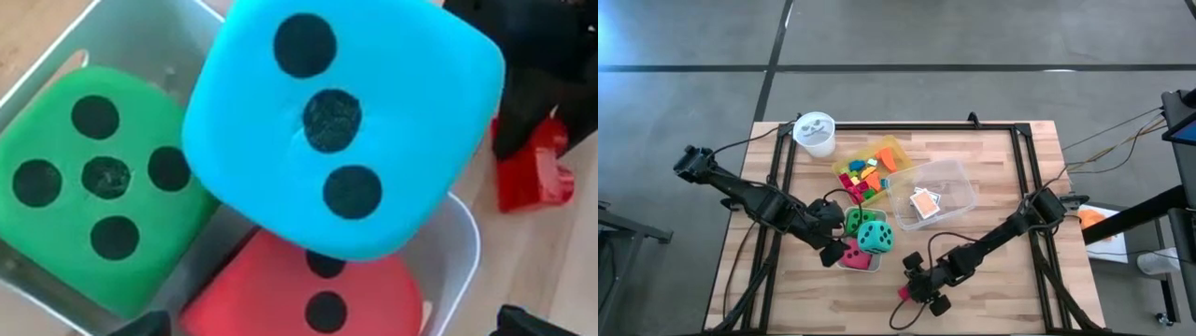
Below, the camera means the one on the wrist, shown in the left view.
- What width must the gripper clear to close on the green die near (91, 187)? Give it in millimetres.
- approximately 79 mm
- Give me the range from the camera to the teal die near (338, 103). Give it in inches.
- approximately 5.8 in
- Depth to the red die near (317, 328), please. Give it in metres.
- approximately 0.207 m
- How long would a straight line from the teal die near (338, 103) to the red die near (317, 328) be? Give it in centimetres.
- approximately 9.5 cm
